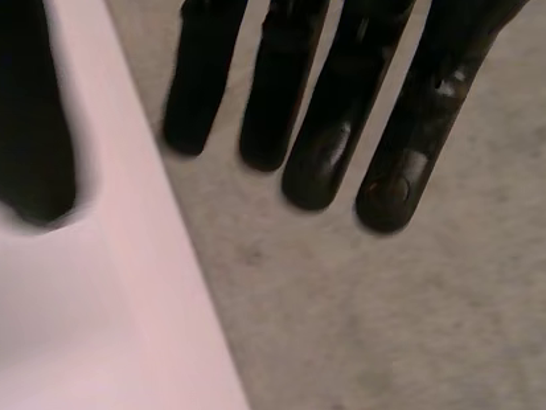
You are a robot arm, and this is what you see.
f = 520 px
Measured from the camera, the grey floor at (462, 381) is 563 millimetres away.
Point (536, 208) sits 543 millimetres from the camera.
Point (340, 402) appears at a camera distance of 601 millimetres.
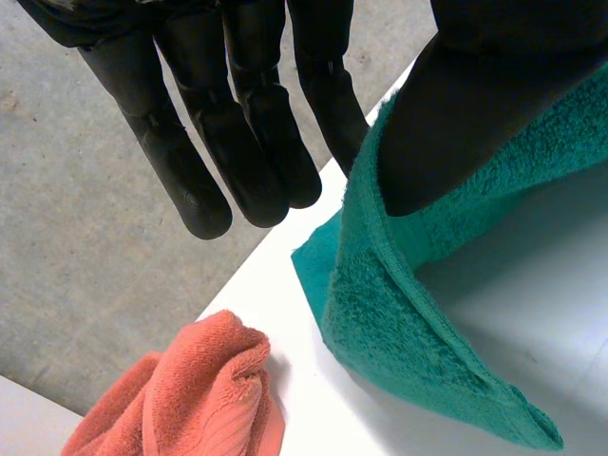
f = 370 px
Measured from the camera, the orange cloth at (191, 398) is 269 millimetres away.
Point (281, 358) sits 345 millimetres from the camera.
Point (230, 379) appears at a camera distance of 251 millimetres.
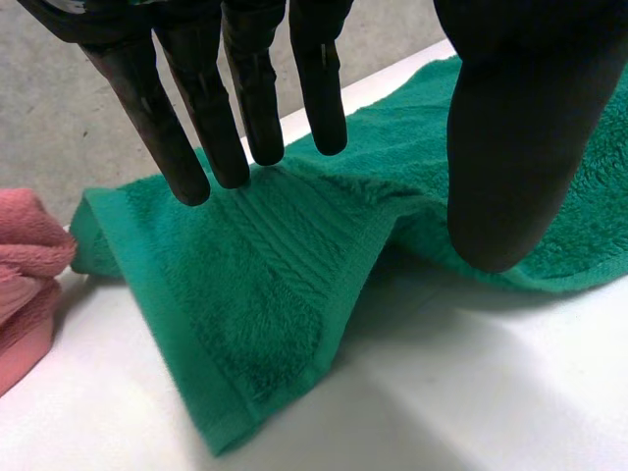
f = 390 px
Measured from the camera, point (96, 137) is 545 millimetres away.
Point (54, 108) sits 513 millimetres from the camera.
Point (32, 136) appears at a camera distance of 510 millimetres.
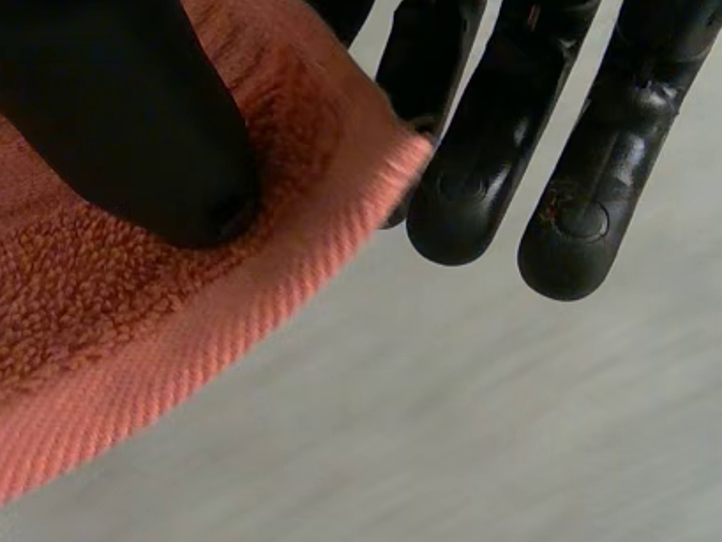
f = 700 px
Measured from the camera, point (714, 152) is 547 millimetres away.
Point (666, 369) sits 545 millimetres from the camera.
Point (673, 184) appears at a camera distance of 544 millimetres.
